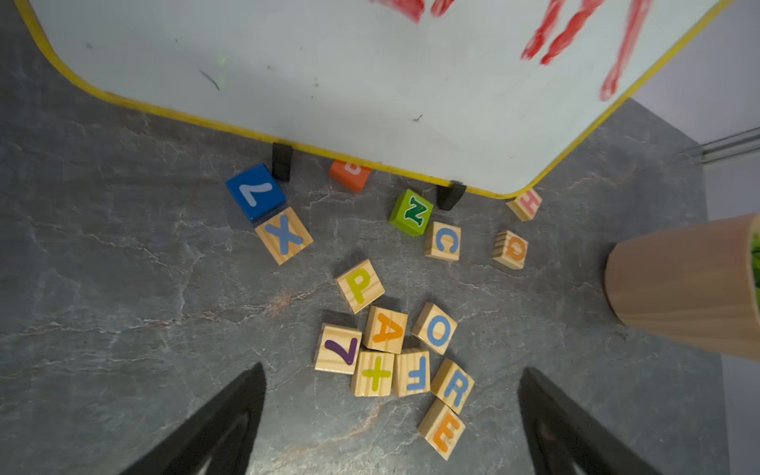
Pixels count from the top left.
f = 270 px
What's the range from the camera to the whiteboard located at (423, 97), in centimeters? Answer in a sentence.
Looking through the camera, the whiteboard located at (423, 97) is about 18.5cm away.
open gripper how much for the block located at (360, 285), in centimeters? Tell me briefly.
The block located at (360, 285) is roughly 3.0cm across.
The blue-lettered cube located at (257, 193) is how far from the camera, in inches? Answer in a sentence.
From the lens, the blue-lettered cube located at (257, 193) is about 7.4in away.
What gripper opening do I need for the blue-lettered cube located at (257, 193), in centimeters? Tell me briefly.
The blue-lettered cube located at (257, 193) measures 2.8cm across.
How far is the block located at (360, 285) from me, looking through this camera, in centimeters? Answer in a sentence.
Looking through the camera, the block located at (360, 285) is about 20.9cm away.
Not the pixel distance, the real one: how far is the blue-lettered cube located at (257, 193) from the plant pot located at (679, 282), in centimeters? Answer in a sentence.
The direct distance between the blue-lettered cube located at (257, 193) and the plant pot located at (679, 282) works out to 39.8cm.
